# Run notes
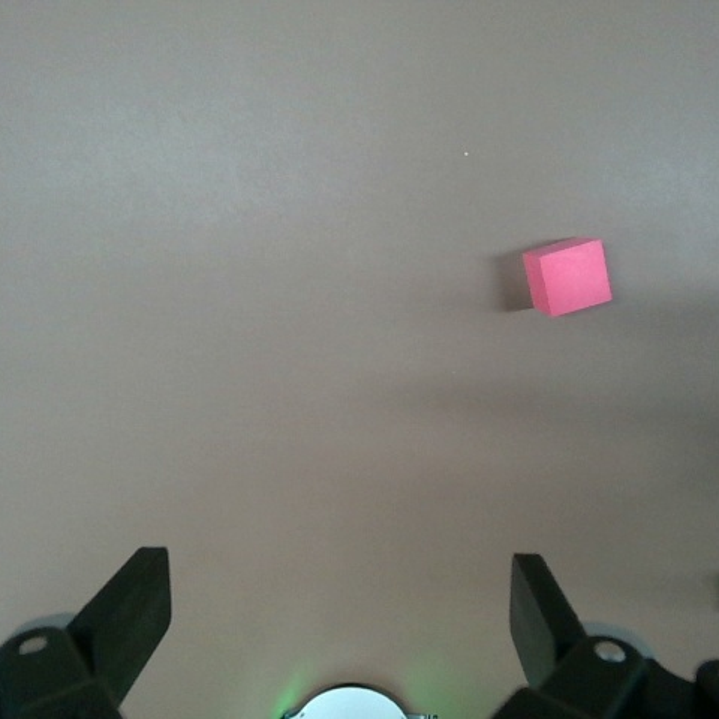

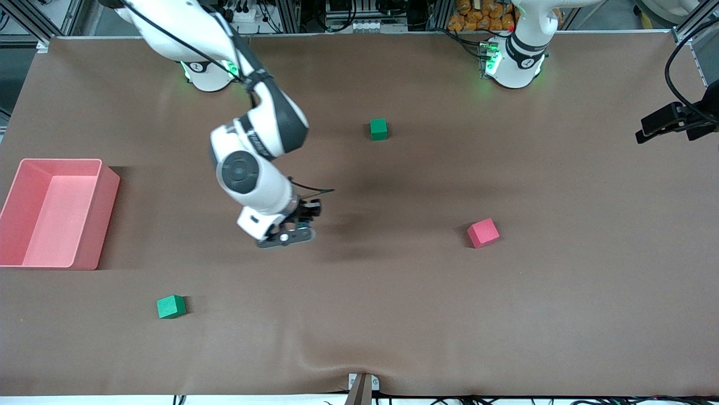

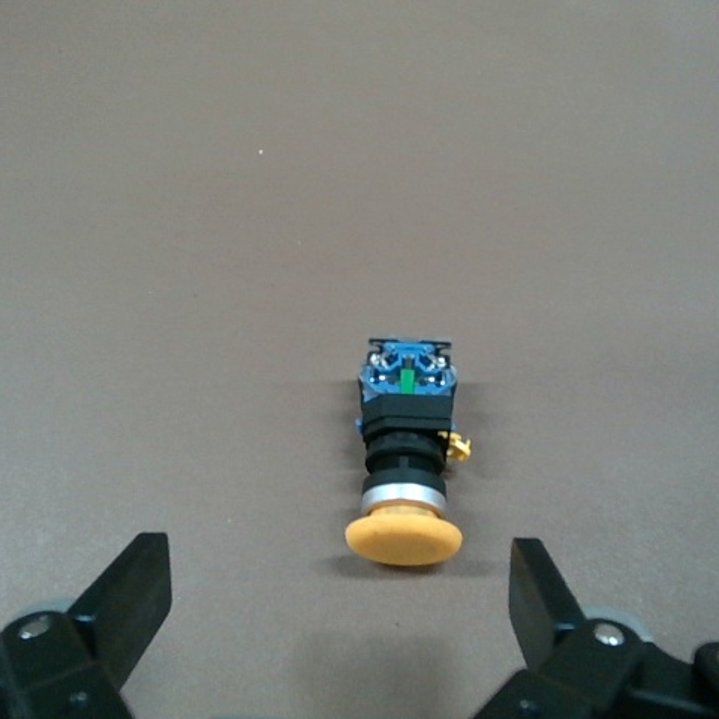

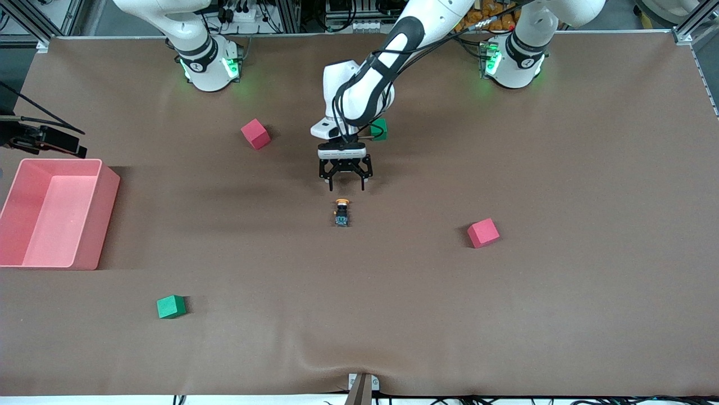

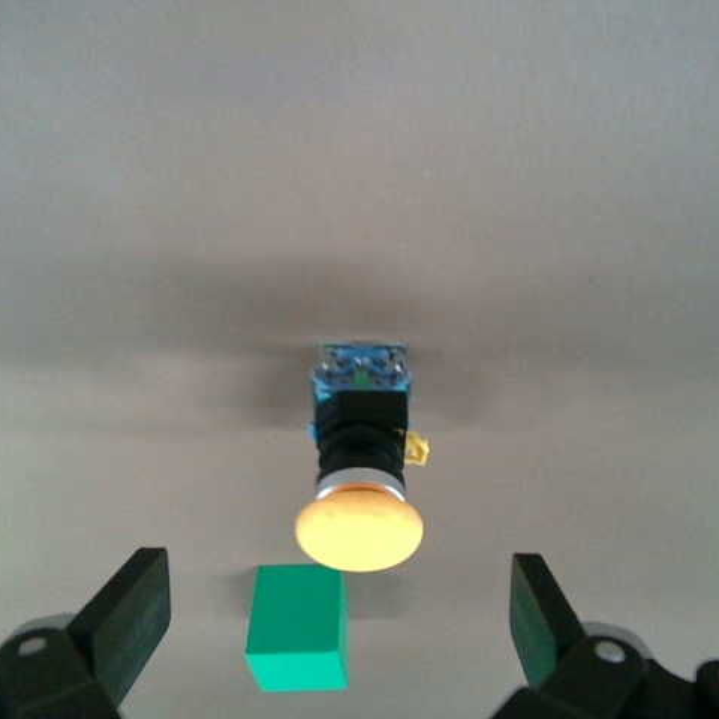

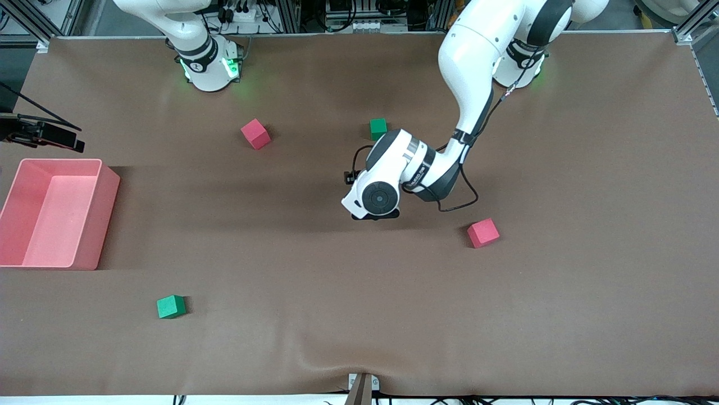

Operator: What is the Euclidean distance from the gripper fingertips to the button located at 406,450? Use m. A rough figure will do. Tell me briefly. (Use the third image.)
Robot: Close to 0.05m.
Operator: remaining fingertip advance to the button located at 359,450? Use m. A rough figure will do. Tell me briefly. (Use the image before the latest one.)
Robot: 0.03m from the fingertips.
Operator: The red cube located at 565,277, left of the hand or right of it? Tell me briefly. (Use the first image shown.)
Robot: Right, I think.
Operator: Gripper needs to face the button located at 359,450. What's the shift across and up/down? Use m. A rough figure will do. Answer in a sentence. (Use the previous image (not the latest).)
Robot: Move 0.00m right and 0.03m up.
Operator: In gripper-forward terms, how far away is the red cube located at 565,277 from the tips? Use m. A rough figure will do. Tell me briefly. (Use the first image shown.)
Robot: 0.39m ahead.
